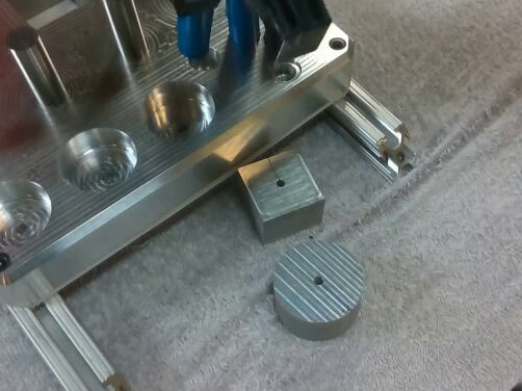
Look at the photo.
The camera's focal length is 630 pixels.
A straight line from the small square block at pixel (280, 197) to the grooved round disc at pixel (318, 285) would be 5.9 centimetres long.
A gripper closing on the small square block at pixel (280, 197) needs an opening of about 4.2 centimetres.
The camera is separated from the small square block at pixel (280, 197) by 36.4 centimetres.
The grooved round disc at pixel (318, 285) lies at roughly 34.0 centimetres from the camera.
